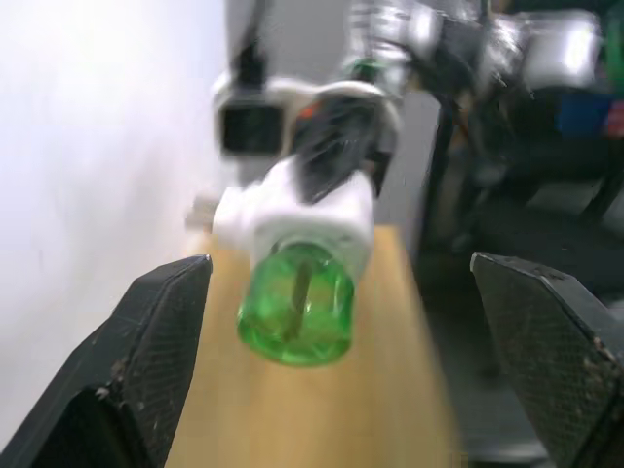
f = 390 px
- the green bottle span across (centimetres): 3.5
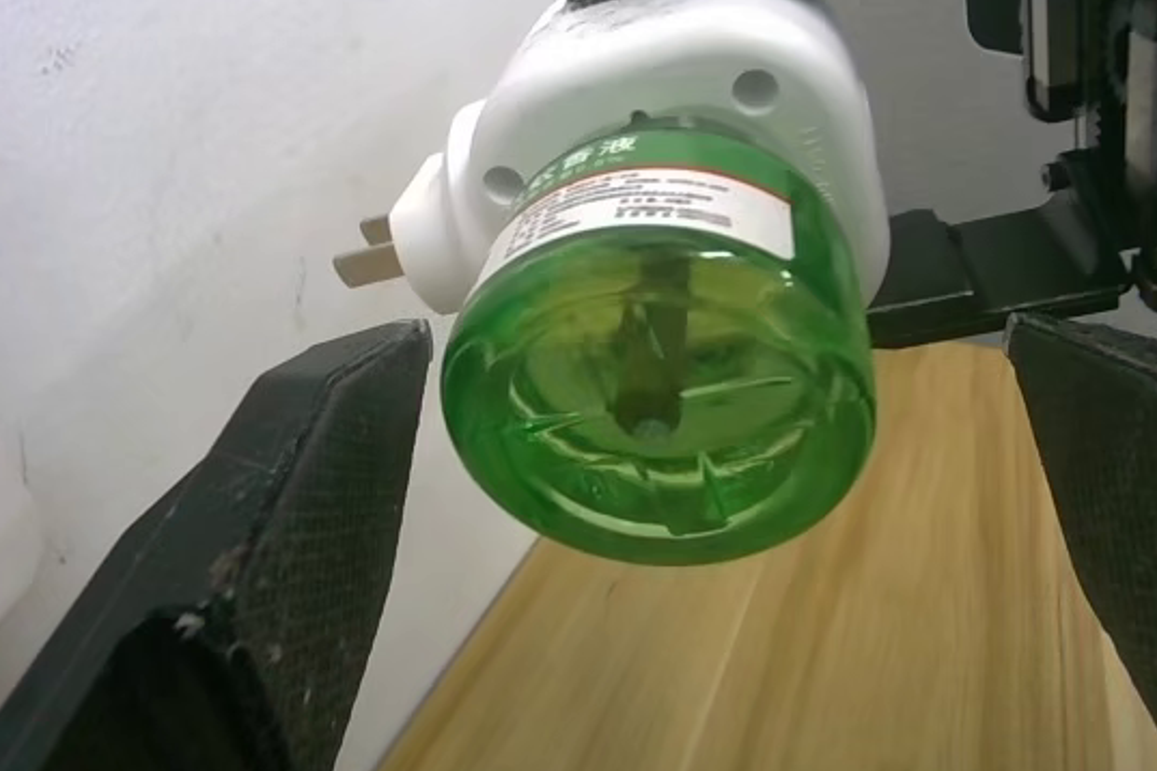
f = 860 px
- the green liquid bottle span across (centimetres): 4.2
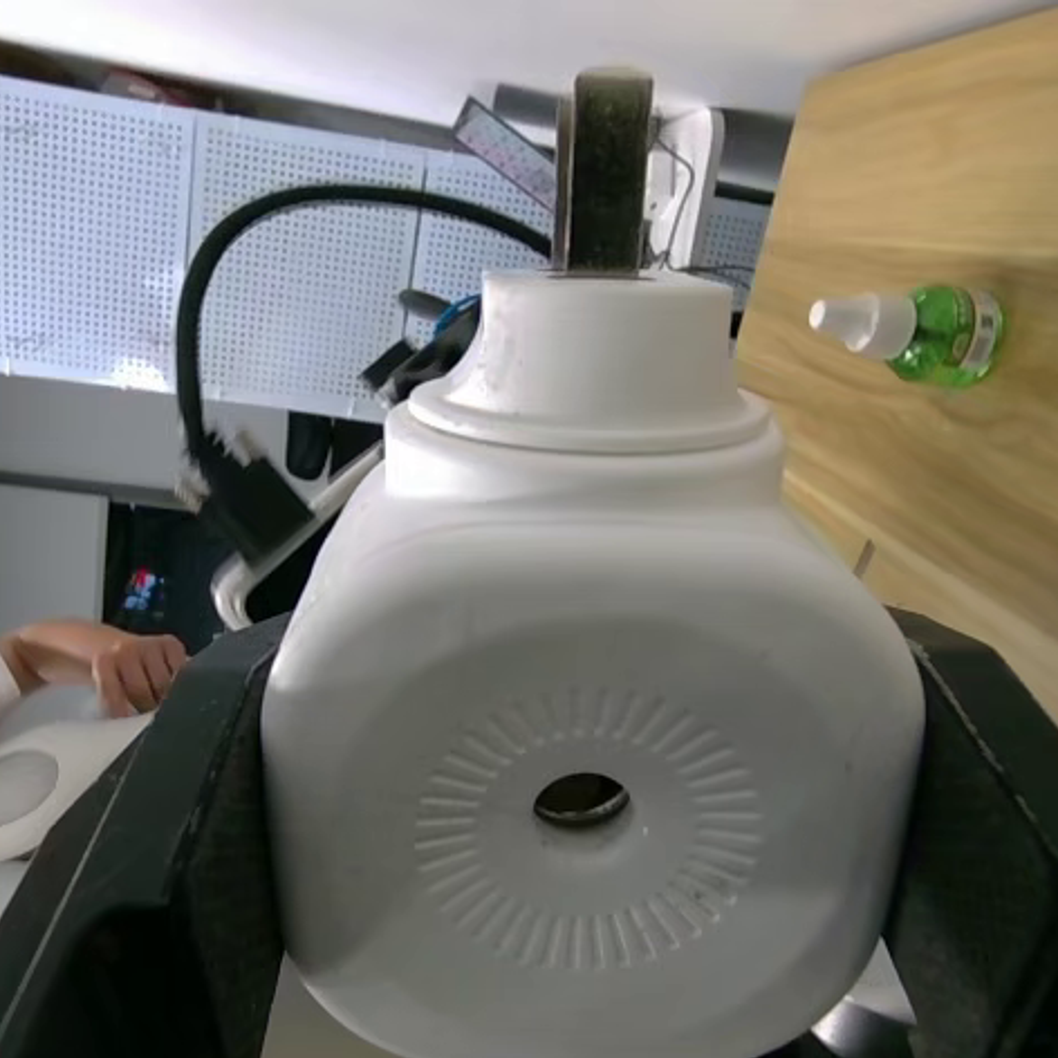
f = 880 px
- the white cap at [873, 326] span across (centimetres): 2.6
